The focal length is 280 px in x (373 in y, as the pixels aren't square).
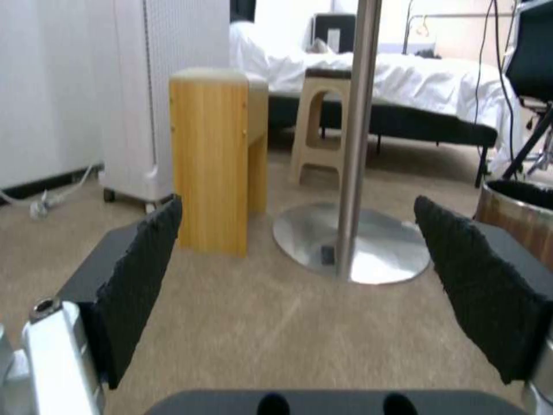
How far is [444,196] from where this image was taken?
5.224ft

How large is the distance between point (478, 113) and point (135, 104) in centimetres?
172.6

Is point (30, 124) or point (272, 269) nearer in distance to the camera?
point (272, 269)

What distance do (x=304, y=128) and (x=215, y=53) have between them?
0.55 m

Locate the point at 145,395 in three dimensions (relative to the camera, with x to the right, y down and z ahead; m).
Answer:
(-0.230, 0.247, 0.484)

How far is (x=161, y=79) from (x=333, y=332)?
950 millimetres

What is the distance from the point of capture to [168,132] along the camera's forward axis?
116.9cm

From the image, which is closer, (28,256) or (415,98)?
(28,256)

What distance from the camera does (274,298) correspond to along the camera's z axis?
2.486 feet

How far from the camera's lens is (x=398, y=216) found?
1.32m

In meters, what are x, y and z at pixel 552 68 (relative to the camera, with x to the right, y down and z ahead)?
(1.548, -0.586, 1.550)

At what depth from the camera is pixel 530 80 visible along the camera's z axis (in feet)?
5.45

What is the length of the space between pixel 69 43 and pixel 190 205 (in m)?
1.01

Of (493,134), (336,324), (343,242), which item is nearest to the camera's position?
(336,324)

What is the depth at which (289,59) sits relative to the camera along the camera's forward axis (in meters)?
1.95

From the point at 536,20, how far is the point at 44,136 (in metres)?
2.71

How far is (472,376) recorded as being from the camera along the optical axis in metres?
0.60

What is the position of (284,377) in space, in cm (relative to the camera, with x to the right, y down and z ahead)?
(1.5, 25.2, 55.0)

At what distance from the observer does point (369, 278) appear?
2.834ft

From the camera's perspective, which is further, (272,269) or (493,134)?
(493,134)

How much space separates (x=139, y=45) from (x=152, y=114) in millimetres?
188

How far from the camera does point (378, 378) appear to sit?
570 millimetres

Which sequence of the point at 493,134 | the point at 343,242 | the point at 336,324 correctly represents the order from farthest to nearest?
1. the point at 493,134
2. the point at 343,242
3. the point at 336,324
